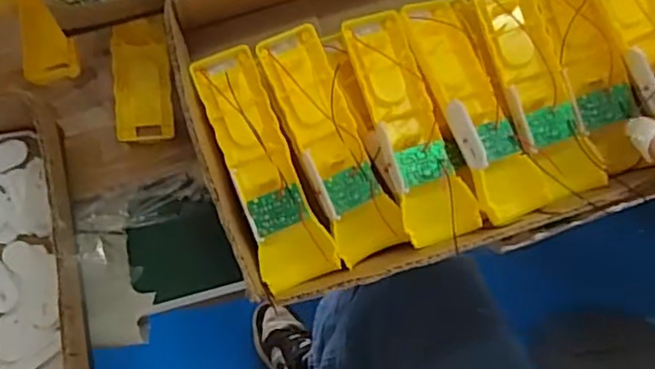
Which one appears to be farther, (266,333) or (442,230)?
(266,333)

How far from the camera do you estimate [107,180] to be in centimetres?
46.5

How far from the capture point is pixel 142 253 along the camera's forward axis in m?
0.46

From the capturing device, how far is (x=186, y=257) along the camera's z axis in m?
0.47

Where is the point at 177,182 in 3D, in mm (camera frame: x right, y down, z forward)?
(-116, -1, 478)

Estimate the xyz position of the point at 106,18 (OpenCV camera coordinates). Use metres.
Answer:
(-0.139, -0.104, 0.387)

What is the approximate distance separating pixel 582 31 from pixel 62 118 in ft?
1.29

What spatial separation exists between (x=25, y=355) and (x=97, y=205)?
0.12 m

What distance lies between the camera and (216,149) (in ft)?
1.33

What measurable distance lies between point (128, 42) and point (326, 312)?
62.6cm

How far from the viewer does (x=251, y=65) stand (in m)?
0.42

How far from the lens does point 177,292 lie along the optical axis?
1.489ft

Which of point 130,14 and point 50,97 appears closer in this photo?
point 130,14

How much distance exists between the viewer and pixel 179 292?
1.492ft

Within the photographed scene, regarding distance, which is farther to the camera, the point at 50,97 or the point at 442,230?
the point at 50,97

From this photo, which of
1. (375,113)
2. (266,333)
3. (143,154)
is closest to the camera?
(375,113)

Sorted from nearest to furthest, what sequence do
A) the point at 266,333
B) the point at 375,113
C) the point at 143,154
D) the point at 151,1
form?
the point at 151,1
the point at 375,113
the point at 143,154
the point at 266,333

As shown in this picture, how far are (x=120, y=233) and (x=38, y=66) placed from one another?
14.9 cm

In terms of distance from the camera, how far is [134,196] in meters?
0.47

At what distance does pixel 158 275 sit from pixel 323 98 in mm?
178

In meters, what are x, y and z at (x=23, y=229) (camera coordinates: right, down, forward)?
(-0.215, 0.032, 0.433)

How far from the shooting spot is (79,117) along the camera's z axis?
478mm

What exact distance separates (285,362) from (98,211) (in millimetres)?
673
